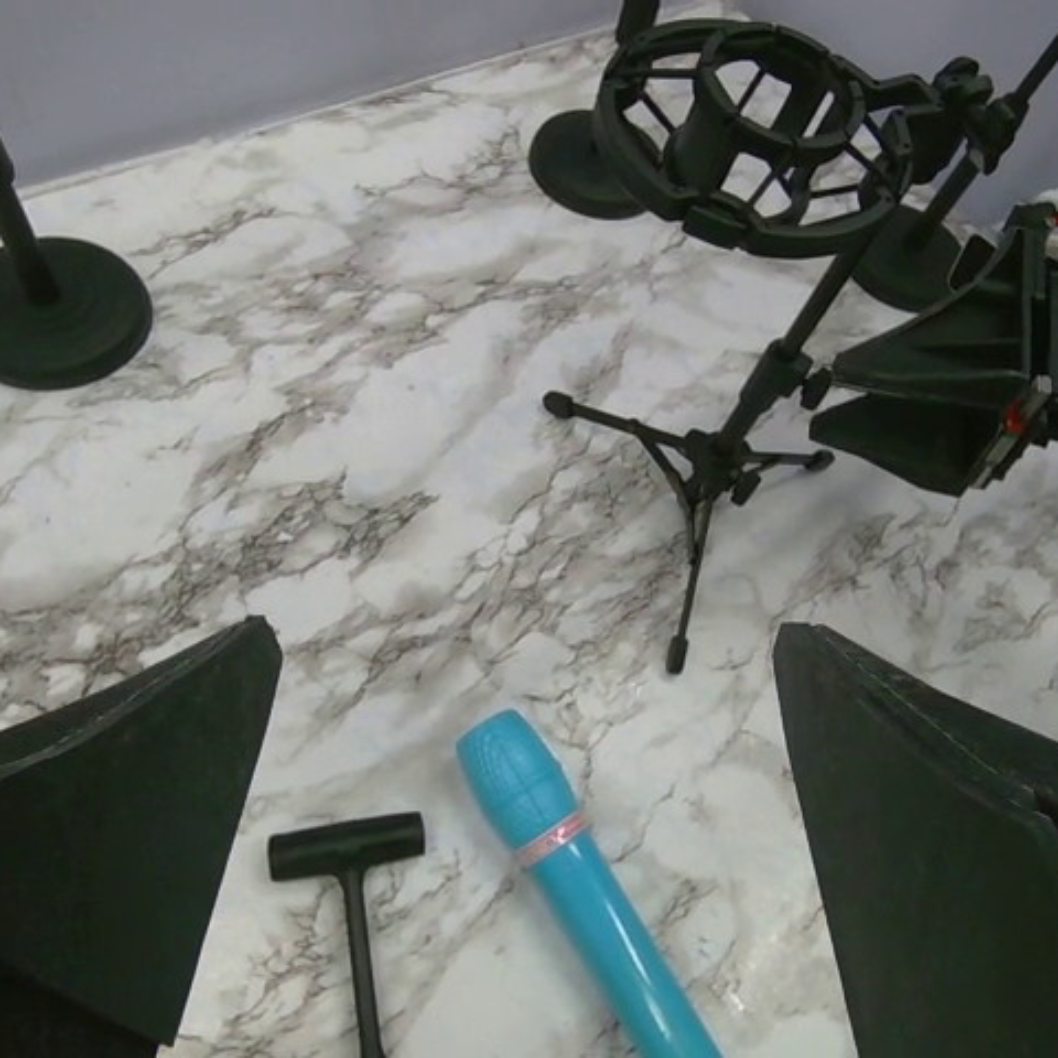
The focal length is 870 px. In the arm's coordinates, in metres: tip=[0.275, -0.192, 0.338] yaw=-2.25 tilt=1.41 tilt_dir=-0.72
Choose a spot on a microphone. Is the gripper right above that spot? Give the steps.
Microphone: at (514, 776)
Spot straight below the gripper: (429, 902)
Offset right in the picture ~ 0.035 m
Offset up in the picture ~ 0.051 m
Picture right, in the arm's axes = (cos(yaw), sin(yaw)) = (cos(-2.25), sin(-2.25)) = (-0.628, -0.778)
Picture up, in the arm's axes = (-sin(yaw), cos(yaw)) = (0.778, -0.628)
Move = offset right * picture right + offset up * picture up = 0.035 * (-0.628, -0.778) + 0.051 * (0.778, -0.628) = (0.018, -0.059) m
Goal = tip + move = (0.275, -0.192) + (0.018, -0.059) = (0.293, -0.251) m
Distance to move = sqrt(0.018**2 + (-0.059)**2) = 0.062 m
Lined up (within 0.02 m)? 0.062 >= 0.02, so no
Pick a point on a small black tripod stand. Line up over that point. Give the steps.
Small black tripod stand: at (726, 468)
Spot straight below the gripper: (429, 902)
Offset right in the picture ~ 0.149 m
Offset up in the picture ~ 0.227 m
Picture right, in the arm's axes = (cos(yaw), sin(yaw)) = (cos(-2.25), sin(-2.25)) = (-0.628, -0.778)
Picture up, in the arm's axes = (-sin(yaw), cos(yaw)) = (0.778, -0.628)
Move = offset right * picture right + offset up * picture up = 0.149 * (-0.628, -0.778) + 0.227 * (0.778, -0.628) = (0.083, -0.258) m
Goal = tip + move = (0.275, -0.192) + (0.083, -0.258) = (0.358, -0.450) m
Distance to move = sqrt(0.083**2 + (-0.258)**2) = 0.271 m
Already lined up (within 0.02 m)? 0.271 >= 0.02, so no
